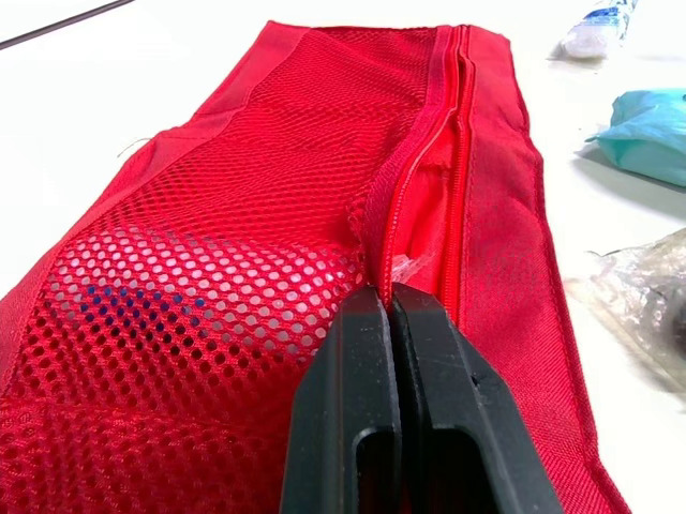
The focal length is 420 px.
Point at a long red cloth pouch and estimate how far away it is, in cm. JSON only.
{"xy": [356, 157], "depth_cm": 14.8}
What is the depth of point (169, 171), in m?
0.154
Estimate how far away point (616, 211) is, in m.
0.181
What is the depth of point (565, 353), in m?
0.126
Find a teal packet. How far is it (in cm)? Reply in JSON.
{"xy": [644, 139], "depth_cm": 19.6}
